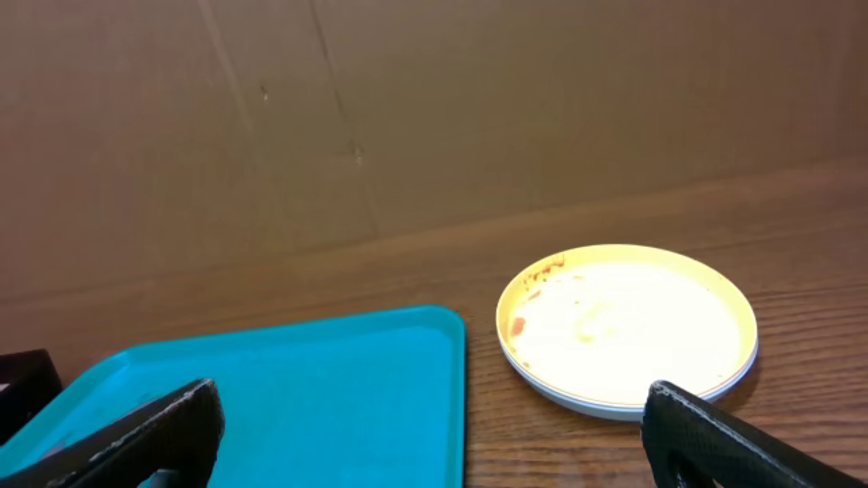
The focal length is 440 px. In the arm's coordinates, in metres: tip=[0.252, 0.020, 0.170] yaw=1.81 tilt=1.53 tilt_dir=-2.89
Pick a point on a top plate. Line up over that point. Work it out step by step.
Top plate: at (627, 326)
Where the gripper would land: below the image
Error right in the image: about 0.119 m
Error up in the image: about 0.213 m
Image right, in the arm's axes = (cos(yaw), sin(yaw)) = (cos(1.81), sin(1.81)) = (-0.237, 0.972)
Image up, in the arm's axes = (-sin(yaw), cos(yaw)) = (-0.972, -0.237)
Move = error right * image right + error up * image up = 0.119 * (-0.237, 0.972) + 0.213 * (-0.972, -0.237) = (-0.235, 0.065) m
Target = tip + move = (0.252, 0.020) + (-0.235, 0.065) = (0.017, 0.085) m
Length of the move = sqrt((-0.235)^2 + 0.065^2) = 0.244 m
Lined up already (within 0.02 m)? 0.244 >= 0.02, so no
